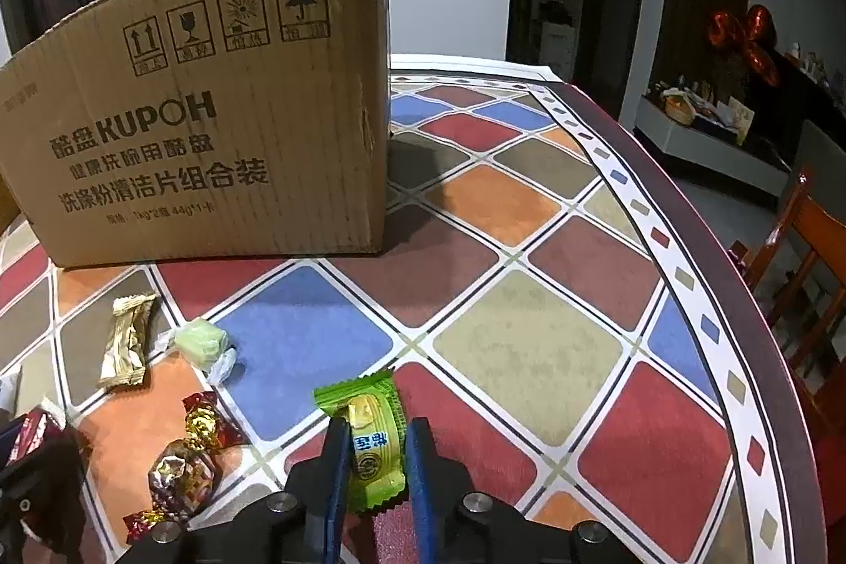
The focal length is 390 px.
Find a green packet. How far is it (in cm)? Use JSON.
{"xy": [366, 401], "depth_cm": 12.4}
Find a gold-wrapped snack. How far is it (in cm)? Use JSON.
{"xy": [123, 367], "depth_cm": 14.7}
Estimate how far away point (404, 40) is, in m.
1.033
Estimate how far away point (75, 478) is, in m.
0.120
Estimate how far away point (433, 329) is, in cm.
16.3
